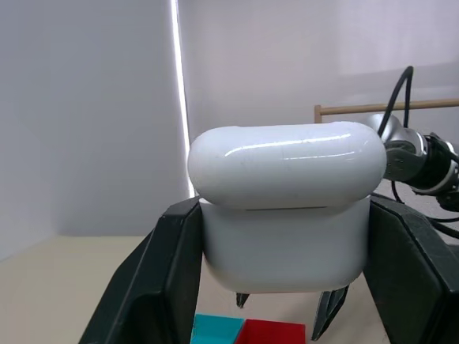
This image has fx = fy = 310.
Prompt: Could you tell me the width of the white case (m)? Round it. Reply in plain English.
Response: Maybe 0.05 m.

Prompt: Looking at this photo, what's the depth of the white case (m)? Round it. Reply in plain English.
Response: About 0.08 m.

